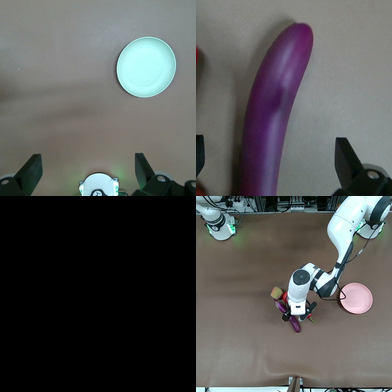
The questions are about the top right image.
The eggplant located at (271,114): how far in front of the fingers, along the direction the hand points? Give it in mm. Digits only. 19
